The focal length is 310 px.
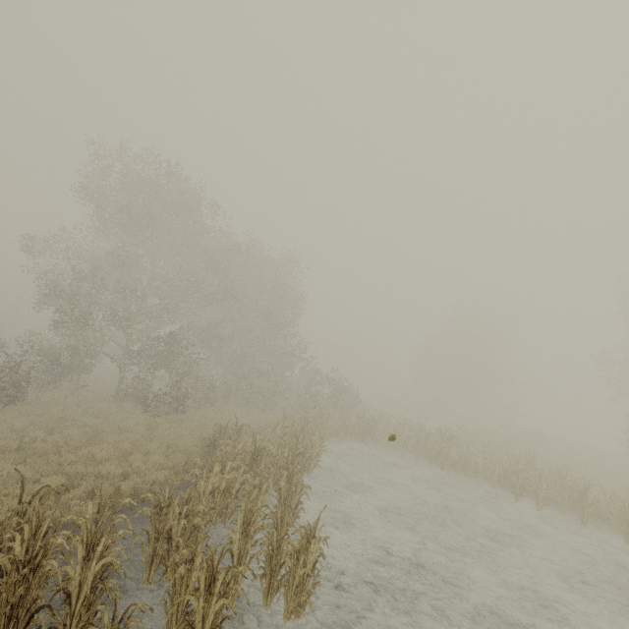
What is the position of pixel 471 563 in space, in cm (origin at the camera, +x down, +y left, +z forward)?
(688, -433, 869)

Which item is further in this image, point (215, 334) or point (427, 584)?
point (215, 334)

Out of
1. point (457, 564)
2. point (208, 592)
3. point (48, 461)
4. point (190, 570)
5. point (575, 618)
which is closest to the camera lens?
point (208, 592)

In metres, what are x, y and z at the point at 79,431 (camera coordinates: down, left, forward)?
(4.71, 9.44, 12.61)

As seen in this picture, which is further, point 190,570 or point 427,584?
point 427,584

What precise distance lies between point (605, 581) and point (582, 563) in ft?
2.65

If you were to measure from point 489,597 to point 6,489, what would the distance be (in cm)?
1233

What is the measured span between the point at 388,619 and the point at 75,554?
6.41 meters

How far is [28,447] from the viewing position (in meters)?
11.0

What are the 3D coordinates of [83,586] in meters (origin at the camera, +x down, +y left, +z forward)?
(3.82, 3.26, 4.43)

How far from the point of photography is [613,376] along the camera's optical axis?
31.5 m

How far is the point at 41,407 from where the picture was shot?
1502 centimetres

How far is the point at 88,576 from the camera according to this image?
174 inches

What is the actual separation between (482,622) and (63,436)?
13.7 meters

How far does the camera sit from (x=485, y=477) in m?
17.7

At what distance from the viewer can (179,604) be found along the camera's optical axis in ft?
15.4

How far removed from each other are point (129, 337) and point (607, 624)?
2427 centimetres

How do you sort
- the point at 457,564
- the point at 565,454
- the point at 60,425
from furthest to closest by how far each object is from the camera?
the point at 565,454 → the point at 60,425 → the point at 457,564

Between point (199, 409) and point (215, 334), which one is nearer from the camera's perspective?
point (199, 409)

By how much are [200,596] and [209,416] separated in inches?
626

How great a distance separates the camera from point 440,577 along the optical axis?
7.82 metres

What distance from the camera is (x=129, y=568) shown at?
628cm
